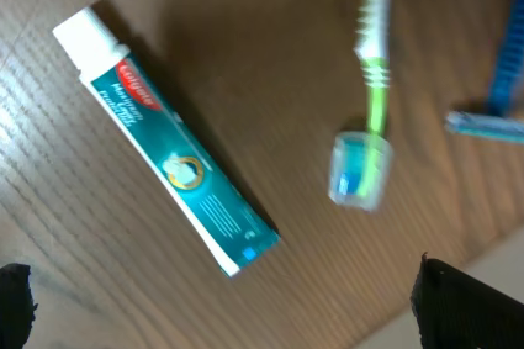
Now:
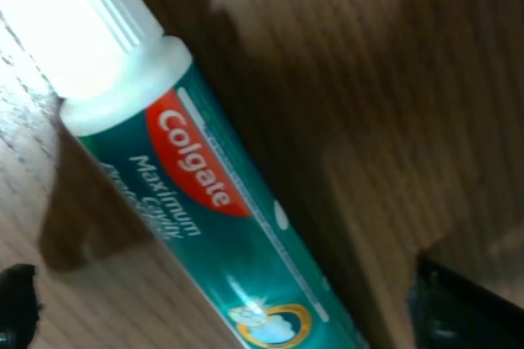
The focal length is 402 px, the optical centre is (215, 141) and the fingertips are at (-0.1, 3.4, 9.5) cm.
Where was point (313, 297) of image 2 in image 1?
[200, 156]
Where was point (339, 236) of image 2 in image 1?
[211, 135]
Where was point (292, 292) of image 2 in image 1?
[189, 150]
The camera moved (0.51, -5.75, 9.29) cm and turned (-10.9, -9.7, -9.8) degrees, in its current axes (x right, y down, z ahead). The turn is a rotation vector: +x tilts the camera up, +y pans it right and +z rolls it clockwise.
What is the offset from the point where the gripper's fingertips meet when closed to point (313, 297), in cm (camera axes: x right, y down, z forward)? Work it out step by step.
Match in image 1: (200, 156)
Lens distortion: small
With the camera's turn undone = (200, 156) rotated by (10.9, 9.7, 9.8) degrees = (273, 82)
Shift in y = 82 - 297 = -215 px
Pixels from centre = 82 - 141 = -59 px
Depth = (focal length * move down - pixels from centre * move ahead) / shift = (402 * (-5.75) - (-59) * 9.29) / (-215) = (-2311.5 - (-548.11)) / (-215) = -1763.39 / (-215) = 8.2 cm
Right of the camera = (x - centre x) * depth / focal length = (313 - 215) * 8.2 / 402 = 2.0 cm
Down from the camera = (y - centre y) * depth / focal length = (297 - 141) * 8.2 / 402 = 3.2 cm
Offset = (right, down, depth) - fingertips = (2.0, 3.2, 8.2) - (-0.1, 3.4, 9.5) = (2.1, -0.2, -1.3) cm
Between the fingers? maybe
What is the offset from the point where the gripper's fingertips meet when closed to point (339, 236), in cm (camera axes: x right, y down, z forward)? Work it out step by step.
Match in image 1: (211, 135)
Lens distortion: small
With the camera's turn undone = (211, 135) rotated by (10.9, 9.7, 9.8) degrees = (288, 62)
Shift in y = 62 - 236 = -174 px
Pixels from centre = 62 - 141 = -79 px
Depth = (focal length * move down - pixels from centre * move ahead) / shift = (402 * (-5.75) - (-79) * 9.29) / (-174) = (-2311.5 - (-733.91)) / (-174) = -1577.59 / (-174) = 9.1 cm
Right of the camera = (x - centre x) * depth / focal length = (339 - 215) * 9.1 / 402 = 2.8 cm
Down from the camera = (y - centre y) * depth / focal length = (236 - 141) * 9.1 / 402 = 2.2 cm
Offset = (right, down, depth) - fingertips = (2.8, 2.2, 9.1) - (-0.1, 3.4, 9.5) = (2.9, -1.2, -0.4) cm
Between the fingers? maybe
